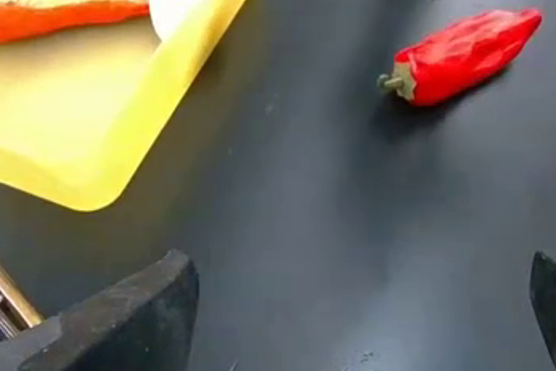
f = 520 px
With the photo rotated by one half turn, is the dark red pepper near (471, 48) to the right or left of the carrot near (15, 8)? Left
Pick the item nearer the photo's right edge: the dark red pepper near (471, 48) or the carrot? The dark red pepper
